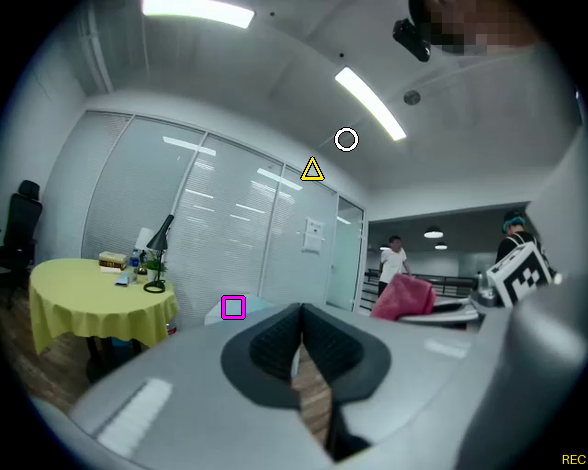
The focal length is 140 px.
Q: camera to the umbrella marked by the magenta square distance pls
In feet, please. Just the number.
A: 3.9
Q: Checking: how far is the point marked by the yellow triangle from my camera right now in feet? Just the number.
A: 7.3
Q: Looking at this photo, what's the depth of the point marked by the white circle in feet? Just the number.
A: 7.8
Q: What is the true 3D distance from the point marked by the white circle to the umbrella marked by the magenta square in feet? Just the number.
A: 10.9
